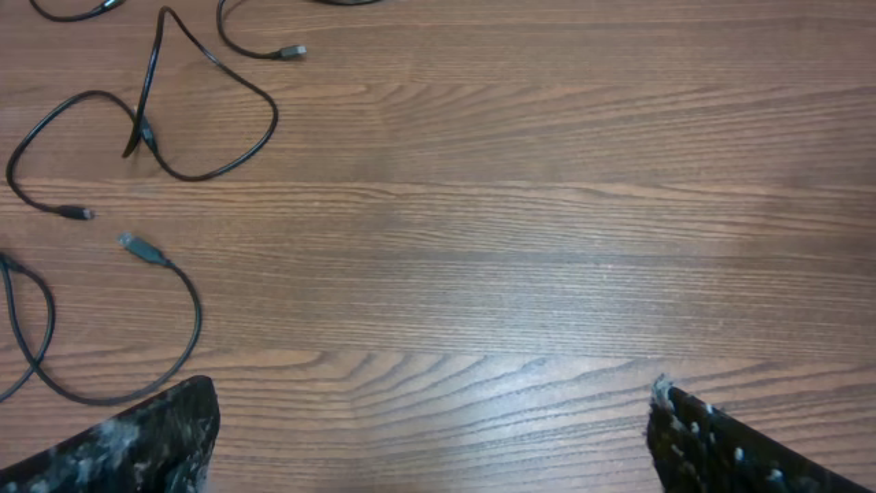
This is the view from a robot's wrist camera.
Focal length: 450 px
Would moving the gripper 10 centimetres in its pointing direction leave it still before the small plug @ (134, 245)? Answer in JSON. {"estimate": true}
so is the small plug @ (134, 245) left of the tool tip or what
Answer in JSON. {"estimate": true}
